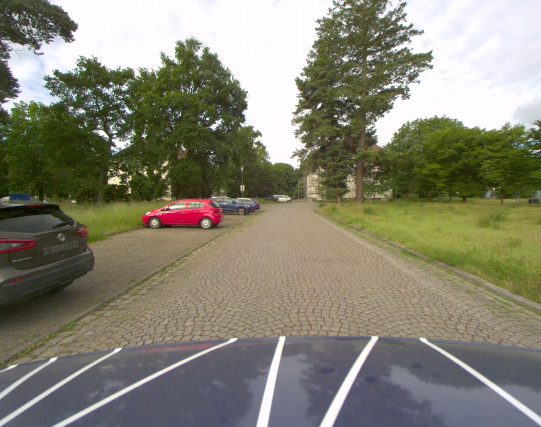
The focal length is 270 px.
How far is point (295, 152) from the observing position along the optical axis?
3957 centimetres

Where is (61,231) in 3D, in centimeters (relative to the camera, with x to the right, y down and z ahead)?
(-315, 27, 432)

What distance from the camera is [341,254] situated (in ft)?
25.4

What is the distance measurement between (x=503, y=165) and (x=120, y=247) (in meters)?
38.7

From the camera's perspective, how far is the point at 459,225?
13.5 m

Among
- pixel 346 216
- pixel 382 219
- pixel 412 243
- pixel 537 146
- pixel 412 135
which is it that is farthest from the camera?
pixel 412 135

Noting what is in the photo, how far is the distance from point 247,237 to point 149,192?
5389 cm

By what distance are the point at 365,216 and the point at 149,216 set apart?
1266cm

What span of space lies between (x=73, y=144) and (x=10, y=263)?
34.5m

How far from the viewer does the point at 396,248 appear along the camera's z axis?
8.28 meters

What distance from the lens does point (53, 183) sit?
166ft

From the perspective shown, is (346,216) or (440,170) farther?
(440,170)

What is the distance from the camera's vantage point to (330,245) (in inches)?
356

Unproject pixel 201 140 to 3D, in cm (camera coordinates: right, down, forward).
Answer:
(-1197, -1297, 4830)

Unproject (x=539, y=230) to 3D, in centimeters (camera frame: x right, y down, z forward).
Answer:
(1161, 72, 1128)

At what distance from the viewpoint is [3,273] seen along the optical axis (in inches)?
131

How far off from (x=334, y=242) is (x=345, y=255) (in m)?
1.91

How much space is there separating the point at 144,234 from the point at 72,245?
29.3 ft

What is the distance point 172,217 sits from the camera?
13488 millimetres

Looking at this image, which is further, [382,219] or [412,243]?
[382,219]

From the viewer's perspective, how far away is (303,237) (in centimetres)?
1076

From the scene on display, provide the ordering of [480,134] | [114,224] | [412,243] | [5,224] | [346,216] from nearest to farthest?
1. [5,224]
2. [412,243]
3. [114,224]
4. [346,216]
5. [480,134]

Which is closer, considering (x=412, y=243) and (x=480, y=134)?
(x=412, y=243)
